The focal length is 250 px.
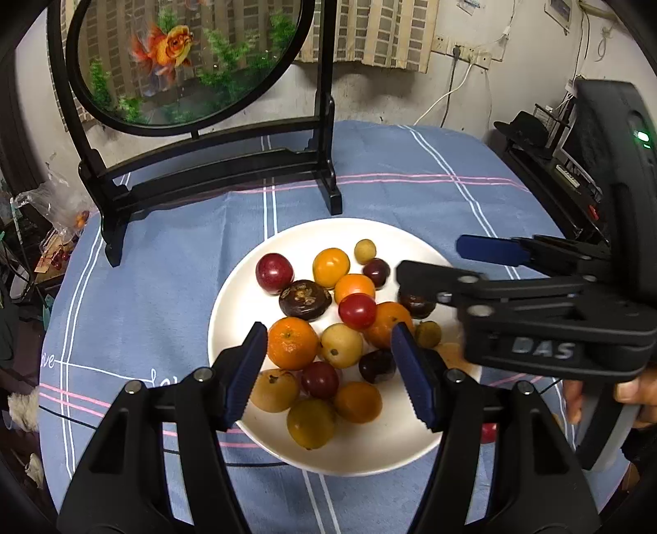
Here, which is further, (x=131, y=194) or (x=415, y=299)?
(x=131, y=194)

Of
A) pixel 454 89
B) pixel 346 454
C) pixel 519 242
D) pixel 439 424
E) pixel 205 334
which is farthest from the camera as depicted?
pixel 454 89

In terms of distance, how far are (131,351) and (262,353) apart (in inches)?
8.35

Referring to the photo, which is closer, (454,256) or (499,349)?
(499,349)

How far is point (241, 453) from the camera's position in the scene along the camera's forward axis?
0.525ft

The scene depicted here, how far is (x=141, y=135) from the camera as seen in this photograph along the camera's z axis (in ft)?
0.719

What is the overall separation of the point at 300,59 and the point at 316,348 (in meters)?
0.841

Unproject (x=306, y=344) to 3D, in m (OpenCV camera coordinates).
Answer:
(-0.017, 0.066, 0.193)

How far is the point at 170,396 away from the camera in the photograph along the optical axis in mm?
67

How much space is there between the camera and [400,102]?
865 mm

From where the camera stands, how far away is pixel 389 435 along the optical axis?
0.173 meters

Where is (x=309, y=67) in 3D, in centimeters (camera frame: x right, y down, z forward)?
(-6.6, -68.9, 70.4)

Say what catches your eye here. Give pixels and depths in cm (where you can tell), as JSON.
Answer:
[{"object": "pale yellow fruit", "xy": [341, 345], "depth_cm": 19.3}, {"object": "white plate", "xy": [230, 329], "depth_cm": 21.4}, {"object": "round goldfish screen", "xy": [180, 61]}, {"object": "tangerine", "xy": [292, 342], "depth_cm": 18.9}]

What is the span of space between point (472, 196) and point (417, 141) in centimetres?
17.0

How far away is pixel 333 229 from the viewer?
0.915 feet

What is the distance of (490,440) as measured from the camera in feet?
0.482

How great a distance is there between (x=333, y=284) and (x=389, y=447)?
160 millimetres

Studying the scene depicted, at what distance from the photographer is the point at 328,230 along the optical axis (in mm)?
278
